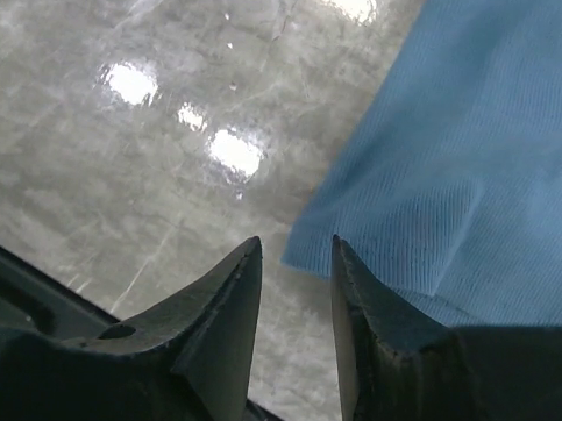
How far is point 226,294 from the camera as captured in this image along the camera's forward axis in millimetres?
100

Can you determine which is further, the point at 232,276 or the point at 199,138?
the point at 199,138

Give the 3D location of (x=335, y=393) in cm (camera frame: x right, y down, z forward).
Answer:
(2.5, 8.4, 21.1)

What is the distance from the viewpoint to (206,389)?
8.3cm

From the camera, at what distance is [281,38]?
0.175 metres

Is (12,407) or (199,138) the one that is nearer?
(12,407)

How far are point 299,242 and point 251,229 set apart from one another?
22 mm

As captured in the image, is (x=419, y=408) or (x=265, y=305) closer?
(x=419, y=408)

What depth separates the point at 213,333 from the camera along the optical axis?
8.8 cm

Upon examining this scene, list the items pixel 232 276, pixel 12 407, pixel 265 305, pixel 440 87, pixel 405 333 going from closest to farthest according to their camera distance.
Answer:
1. pixel 12 407
2. pixel 405 333
3. pixel 232 276
4. pixel 440 87
5. pixel 265 305

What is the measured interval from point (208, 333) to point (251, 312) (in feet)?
0.183

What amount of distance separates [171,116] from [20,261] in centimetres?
9.9

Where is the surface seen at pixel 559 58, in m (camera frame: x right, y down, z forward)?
(0.105, -0.057, 0.163)

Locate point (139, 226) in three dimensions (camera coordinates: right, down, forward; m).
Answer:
(-0.061, 0.007, 0.202)

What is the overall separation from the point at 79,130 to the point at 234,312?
12.6cm

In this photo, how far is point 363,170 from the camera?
0.178 m

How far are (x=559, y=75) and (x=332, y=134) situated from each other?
0.294 feet

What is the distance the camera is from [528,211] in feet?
0.587

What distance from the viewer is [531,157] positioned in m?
0.174

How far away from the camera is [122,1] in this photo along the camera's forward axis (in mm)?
179

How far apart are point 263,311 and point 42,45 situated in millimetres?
143

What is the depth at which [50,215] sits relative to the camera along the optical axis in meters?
0.206

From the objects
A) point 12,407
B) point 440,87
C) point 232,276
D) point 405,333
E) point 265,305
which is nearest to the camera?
point 12,407
